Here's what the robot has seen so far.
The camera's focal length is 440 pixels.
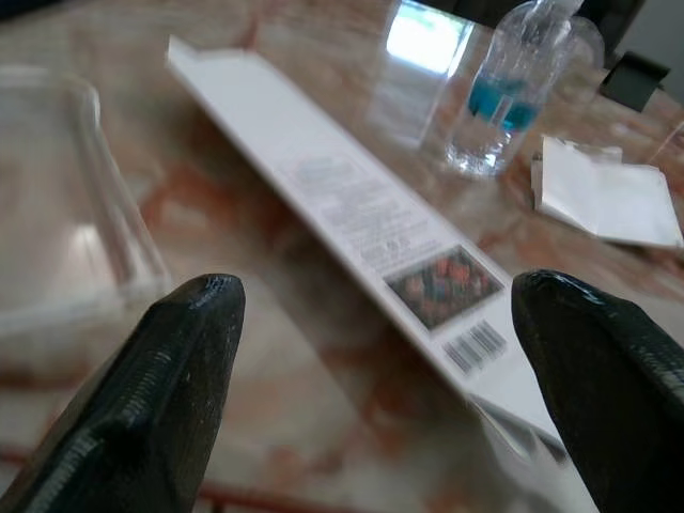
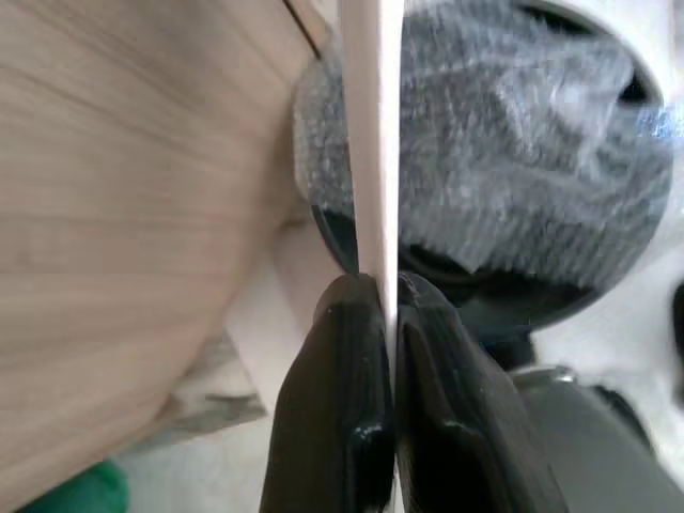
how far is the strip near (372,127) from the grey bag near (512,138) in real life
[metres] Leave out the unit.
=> 0.232
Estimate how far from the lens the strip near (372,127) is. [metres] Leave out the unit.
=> 0.081
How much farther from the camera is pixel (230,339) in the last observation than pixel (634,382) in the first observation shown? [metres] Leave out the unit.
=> 0.669
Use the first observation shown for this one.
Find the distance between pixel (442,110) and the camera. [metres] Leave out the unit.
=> 0.403
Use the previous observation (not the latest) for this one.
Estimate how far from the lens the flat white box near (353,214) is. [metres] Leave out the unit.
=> 0.197
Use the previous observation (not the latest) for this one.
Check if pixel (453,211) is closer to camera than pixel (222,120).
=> no
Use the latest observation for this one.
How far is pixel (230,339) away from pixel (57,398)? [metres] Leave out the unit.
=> 0.354
